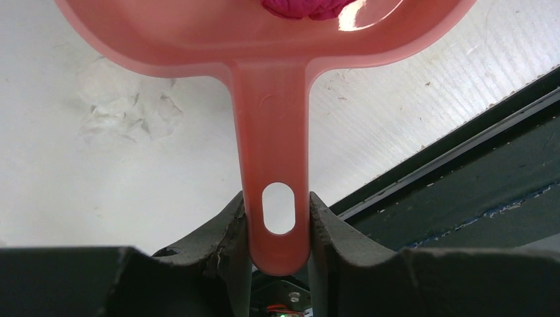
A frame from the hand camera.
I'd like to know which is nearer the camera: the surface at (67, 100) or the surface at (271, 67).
surface at (271, 67)
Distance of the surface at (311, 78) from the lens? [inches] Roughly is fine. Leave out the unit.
4
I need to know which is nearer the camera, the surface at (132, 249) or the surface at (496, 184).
surface at (132, 249)
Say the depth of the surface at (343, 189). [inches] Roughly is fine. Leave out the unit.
9
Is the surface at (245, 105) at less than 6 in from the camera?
Yes.
